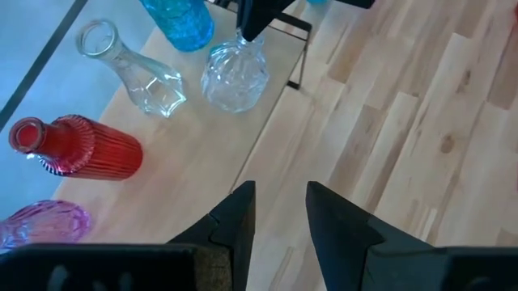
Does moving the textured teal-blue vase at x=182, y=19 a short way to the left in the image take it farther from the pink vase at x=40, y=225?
no

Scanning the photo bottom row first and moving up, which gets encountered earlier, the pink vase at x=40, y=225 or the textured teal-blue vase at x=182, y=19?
the pink vase

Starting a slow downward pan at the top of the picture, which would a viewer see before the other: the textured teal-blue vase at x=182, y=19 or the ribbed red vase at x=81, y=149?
the textured teal-blue vase

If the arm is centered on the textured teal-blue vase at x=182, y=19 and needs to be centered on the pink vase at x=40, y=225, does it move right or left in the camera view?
left

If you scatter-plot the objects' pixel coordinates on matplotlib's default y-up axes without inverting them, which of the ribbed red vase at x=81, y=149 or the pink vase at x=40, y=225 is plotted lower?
the ribbed red vase

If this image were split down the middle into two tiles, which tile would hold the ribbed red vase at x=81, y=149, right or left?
left

